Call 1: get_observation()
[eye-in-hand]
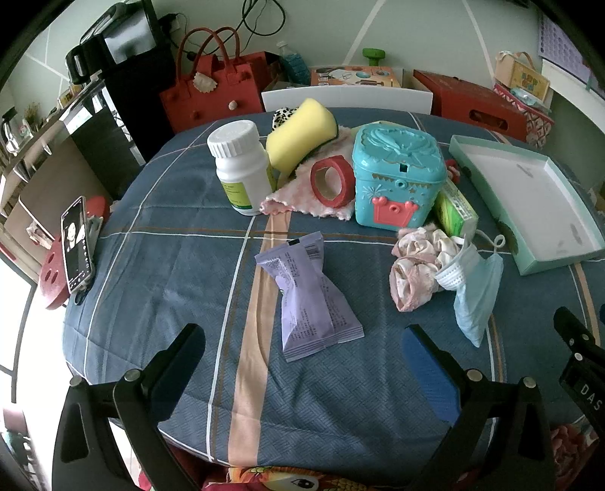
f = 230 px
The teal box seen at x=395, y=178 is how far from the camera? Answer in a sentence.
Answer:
It's 16.3 centimeters away.
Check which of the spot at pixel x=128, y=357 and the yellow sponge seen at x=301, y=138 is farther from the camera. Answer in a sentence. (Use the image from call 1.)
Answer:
The yellow sponge seen at x=301, y=138 is deeper.
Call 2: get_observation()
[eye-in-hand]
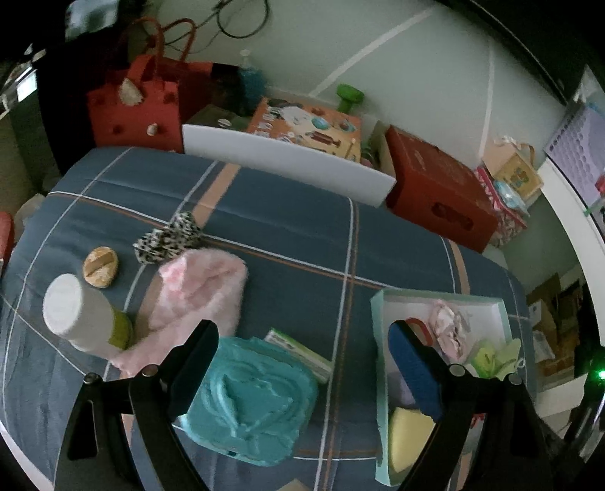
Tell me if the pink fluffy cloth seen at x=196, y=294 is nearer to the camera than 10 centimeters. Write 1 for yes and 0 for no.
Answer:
0
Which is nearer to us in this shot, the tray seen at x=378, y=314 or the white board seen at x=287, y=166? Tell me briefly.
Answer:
Looks like the tray.
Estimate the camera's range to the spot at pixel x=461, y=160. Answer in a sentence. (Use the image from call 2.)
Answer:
I'd estimate 58.6 centimeters.
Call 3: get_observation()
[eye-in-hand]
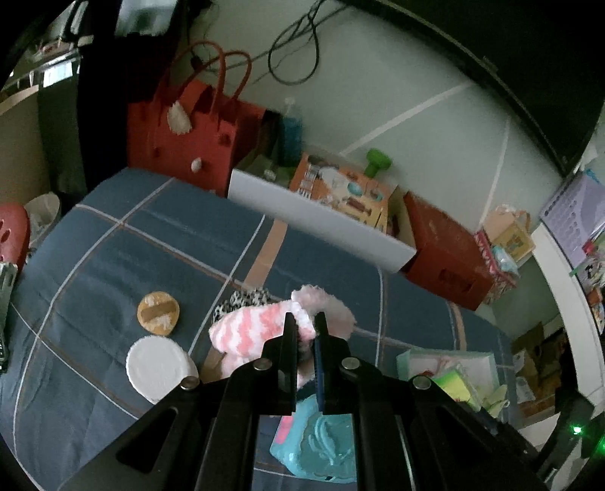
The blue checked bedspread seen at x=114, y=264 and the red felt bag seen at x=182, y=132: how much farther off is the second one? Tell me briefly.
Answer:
13.4 centimeters.
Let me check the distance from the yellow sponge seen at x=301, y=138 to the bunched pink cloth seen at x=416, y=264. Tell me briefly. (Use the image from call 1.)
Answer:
Just about 19.2 centimeters.
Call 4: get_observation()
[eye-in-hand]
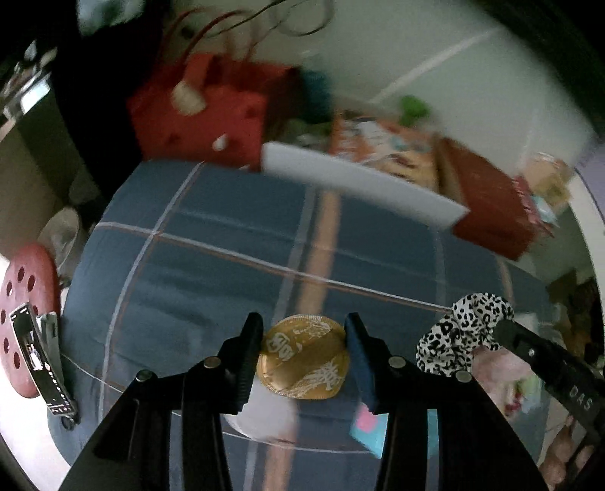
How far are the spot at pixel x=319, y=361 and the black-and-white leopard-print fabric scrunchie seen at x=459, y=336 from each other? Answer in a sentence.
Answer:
I get 12.0 centimeters.
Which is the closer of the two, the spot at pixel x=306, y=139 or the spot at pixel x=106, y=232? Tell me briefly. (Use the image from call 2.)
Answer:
The spot at pixel x=106, y=232, by the look of it.
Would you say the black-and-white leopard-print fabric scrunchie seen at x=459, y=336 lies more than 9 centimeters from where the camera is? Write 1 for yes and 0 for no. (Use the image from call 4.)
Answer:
1
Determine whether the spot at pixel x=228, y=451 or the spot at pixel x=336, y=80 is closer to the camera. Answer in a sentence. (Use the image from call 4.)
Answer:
It's the spot at pixel x=228, y=451.
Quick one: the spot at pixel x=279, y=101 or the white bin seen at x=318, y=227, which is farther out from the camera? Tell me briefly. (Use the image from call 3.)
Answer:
The spot at pixel x=279, y=101, by depth.
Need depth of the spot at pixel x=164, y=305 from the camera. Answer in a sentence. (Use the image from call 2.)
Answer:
It's roughly 19.8 centimeters from the lens.
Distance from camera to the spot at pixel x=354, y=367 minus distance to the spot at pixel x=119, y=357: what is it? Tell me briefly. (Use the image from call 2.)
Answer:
Just about 7.4 centimeters.
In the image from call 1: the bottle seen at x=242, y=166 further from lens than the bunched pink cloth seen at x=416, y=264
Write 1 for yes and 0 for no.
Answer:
1
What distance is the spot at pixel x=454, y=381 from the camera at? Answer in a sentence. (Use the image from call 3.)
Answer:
It's about 17.6 centimeters away.
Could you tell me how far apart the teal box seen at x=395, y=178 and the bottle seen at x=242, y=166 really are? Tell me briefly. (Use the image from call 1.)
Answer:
Straight line: 14.3 centimeters.
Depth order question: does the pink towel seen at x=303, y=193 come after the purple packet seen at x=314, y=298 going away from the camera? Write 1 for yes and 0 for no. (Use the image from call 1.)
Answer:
1
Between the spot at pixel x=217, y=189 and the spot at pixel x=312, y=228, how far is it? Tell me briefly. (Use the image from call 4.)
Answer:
Roughly 16.0 centimeters.
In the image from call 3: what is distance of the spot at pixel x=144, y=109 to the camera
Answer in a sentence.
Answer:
The camera is 32.9 centimeters from the spot at pixel x=144, y=109.
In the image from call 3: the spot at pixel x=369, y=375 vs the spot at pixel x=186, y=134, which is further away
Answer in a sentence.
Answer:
The spot at pixel x=186, y=134 is farther.
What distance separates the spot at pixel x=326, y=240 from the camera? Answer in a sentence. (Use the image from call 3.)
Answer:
The camera is 46.3 centimeters from the spot at pixel x=326, y=240.
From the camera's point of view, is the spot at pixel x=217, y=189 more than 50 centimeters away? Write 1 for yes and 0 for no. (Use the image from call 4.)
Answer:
0
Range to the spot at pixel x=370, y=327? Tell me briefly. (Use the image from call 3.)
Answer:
Somewhere near 33.9 centimeters.
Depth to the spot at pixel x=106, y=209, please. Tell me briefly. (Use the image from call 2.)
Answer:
Around 24.6 centimeters.
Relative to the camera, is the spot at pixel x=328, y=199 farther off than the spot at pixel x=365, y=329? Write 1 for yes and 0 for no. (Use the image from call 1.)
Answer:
1
